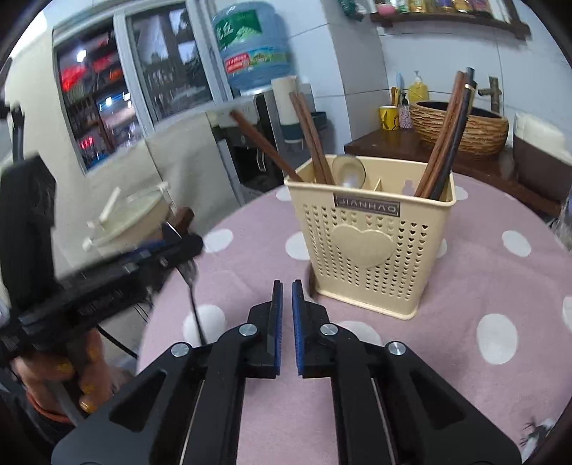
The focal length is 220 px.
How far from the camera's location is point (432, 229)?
0.431 ft

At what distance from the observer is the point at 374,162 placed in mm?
194

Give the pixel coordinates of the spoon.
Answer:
(191, 286)

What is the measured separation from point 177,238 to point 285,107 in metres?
0.640

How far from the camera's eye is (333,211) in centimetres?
17.7

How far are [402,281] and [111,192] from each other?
0.988 meters

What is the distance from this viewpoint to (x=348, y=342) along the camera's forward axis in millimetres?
74

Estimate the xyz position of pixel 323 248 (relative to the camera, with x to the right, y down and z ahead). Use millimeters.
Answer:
(36, 17, 214)

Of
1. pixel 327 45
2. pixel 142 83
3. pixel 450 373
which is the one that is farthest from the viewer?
pixel 142 83

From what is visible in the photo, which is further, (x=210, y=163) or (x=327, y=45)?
(x=210, y=163)

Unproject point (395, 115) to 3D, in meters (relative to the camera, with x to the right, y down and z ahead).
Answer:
(0.471, -0.502, 0.774)

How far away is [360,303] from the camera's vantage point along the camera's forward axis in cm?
23.7

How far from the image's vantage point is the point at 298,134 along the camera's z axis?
2.274ft

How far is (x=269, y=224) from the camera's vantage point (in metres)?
0.424

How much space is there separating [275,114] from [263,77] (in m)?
0.174

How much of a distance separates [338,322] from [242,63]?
0.835 meters

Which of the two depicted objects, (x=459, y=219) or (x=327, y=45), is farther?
(x=327, y=45)

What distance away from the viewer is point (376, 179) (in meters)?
0.203
